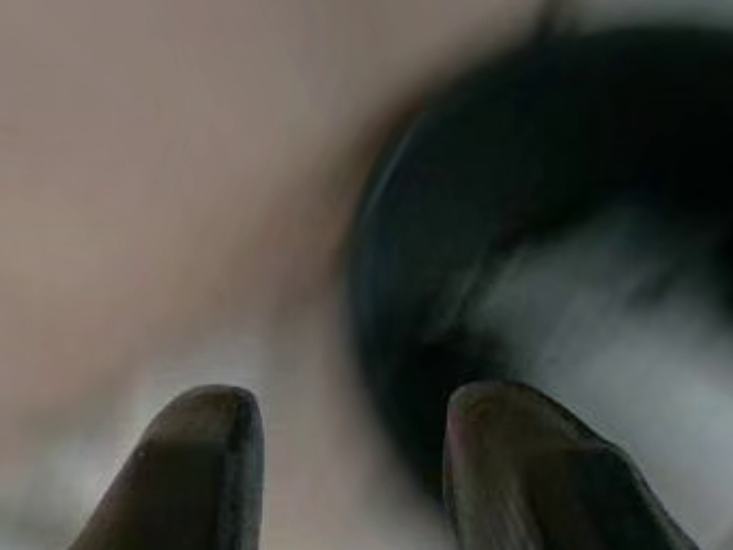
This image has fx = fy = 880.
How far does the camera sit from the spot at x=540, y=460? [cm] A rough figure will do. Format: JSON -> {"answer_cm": 7}
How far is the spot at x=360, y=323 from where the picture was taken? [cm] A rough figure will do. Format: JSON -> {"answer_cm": 40}
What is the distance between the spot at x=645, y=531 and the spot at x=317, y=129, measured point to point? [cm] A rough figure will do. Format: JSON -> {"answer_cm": 38}
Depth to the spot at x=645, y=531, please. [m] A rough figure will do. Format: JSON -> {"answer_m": 0.07}
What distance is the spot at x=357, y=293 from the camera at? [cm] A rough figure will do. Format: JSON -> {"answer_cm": 40}
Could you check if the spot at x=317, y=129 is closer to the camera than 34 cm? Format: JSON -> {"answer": false}
